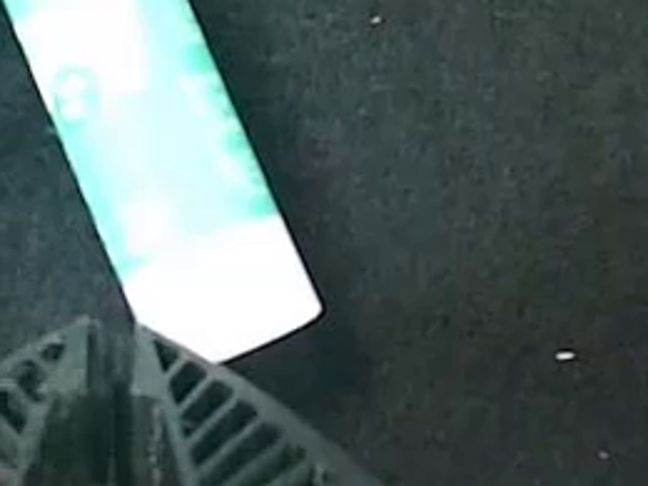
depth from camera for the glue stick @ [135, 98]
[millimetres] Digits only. 136
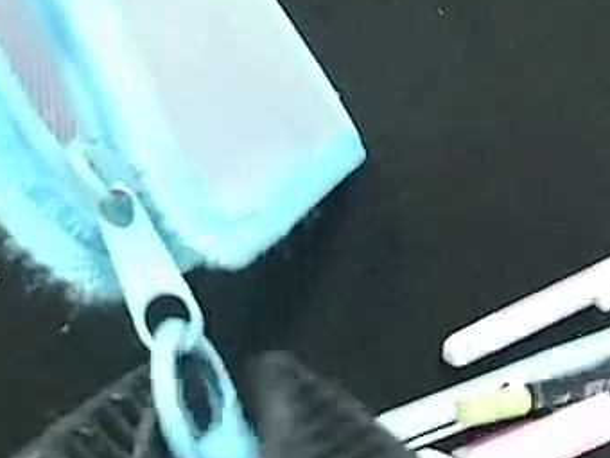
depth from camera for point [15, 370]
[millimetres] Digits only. 250
